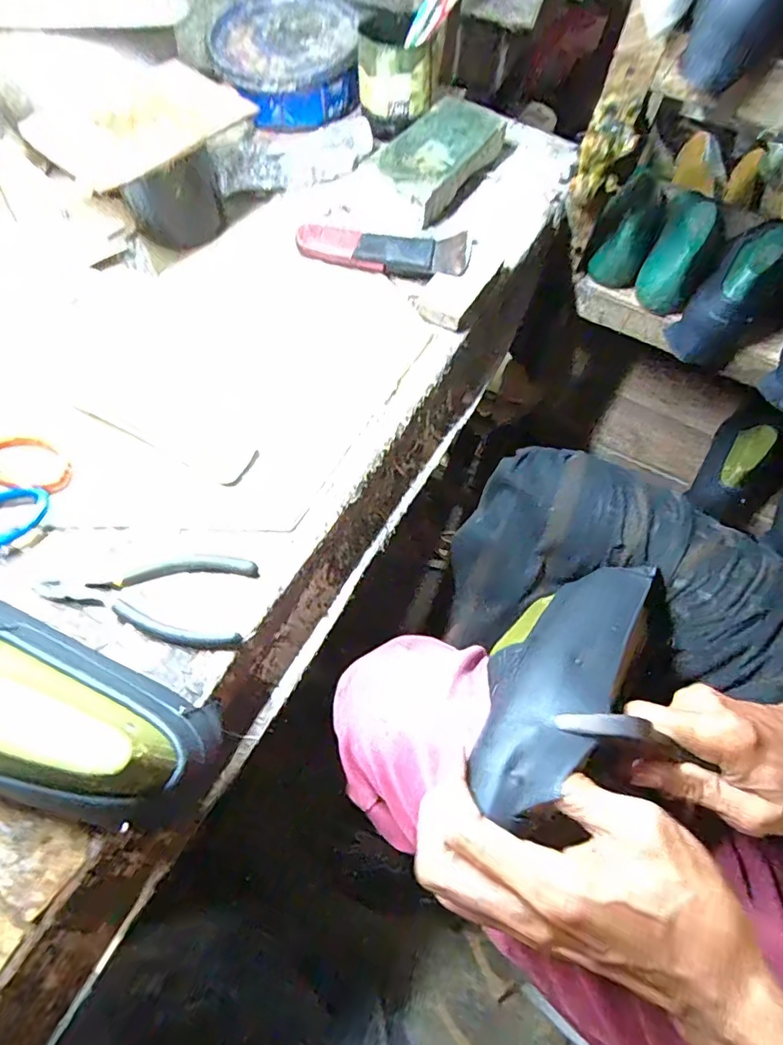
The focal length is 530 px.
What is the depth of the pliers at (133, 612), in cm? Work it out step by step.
Edge pixels: (35, 589), (258, 568)
Real span across the line of sight ≈ 16.2 cm
Span in the image = √((258 − 35)² + (589 − 568)²) = 224 px
Depth = focal length × real span / span in the image = 530 × 16.2 / 224 = 38.3 cm
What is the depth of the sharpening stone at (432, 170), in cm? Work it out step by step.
Edge pixels: (399, 191), (494, 112)
Real span across the line of sight ≈ 14.1 cm
Span in the image = √((494 − 399)² + (191 − 112)²) = 124 px
Depth = focal length × real span / span in the image = 530 × 14.1 / 124 = 60.3 cm
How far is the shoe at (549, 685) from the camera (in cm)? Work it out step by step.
Edge pixels: (601, 568), (527, 838)
Real span across the line of sight ≈ 19.8 cm
Span in the image = √((601 − 527)² + (838 − 568)²) = 280 px
Depth = focal length × real span / span in the image = 530 × 19.8 / 280 = 37.5 cm
